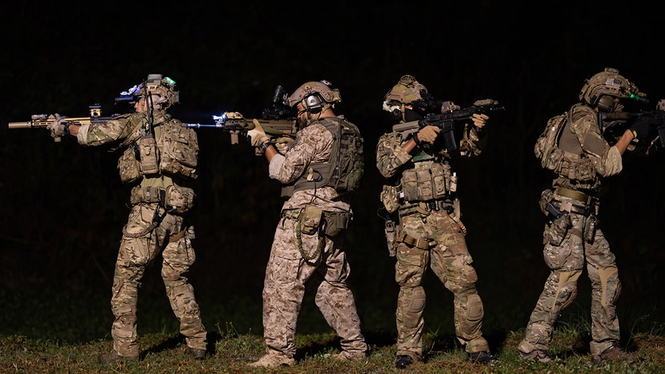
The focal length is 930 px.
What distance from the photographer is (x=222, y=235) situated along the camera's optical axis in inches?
591

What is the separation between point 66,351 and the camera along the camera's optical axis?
9.24 metres

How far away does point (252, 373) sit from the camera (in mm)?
7609

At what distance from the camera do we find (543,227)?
14.8 meters

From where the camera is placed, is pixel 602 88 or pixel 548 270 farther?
pixel 548 270

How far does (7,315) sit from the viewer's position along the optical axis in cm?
1220

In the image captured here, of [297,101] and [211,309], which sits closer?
[297,101]

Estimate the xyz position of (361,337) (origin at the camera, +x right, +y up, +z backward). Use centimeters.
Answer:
(26, -135, -833)

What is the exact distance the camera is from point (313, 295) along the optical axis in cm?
1457

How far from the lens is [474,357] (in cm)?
792

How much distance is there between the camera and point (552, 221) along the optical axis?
7874mm

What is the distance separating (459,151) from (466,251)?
86 cm

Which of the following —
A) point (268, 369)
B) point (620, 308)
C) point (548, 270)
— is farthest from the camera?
point (548, 270)

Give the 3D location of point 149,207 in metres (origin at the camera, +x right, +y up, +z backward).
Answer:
(-1.64, -0.18, -8.40)

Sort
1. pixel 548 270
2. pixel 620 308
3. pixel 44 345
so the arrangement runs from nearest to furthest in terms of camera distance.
1. pixel 44 345
2. pixel 620 308
3. pixel 548 270

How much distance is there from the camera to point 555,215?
7815 mm

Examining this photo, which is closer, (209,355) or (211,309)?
(209,355)

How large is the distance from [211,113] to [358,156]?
23.4ft

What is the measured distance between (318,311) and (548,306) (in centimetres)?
616

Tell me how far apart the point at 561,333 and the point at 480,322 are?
2001 millimetres

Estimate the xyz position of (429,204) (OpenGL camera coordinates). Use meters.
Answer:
(0.82, -0.15, -7.89)

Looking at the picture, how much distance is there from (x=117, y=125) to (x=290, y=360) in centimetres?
259

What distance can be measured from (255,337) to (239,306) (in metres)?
3.92
